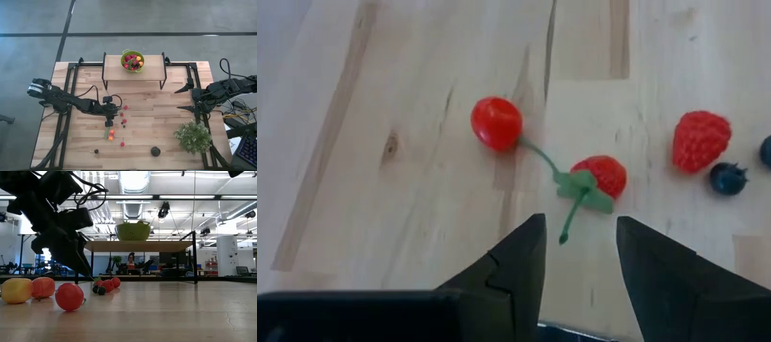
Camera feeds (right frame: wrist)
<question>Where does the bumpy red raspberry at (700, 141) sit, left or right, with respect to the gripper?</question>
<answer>right</answer>
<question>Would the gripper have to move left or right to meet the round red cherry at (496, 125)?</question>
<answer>left</answer>
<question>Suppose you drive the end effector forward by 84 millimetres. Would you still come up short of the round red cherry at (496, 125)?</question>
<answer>no</answer>
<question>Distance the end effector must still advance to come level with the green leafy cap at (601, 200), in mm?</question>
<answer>approximately 24 millimetres</answer>
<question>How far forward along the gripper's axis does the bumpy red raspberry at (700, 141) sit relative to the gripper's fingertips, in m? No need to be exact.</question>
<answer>approximately 0.03 metres</answer>
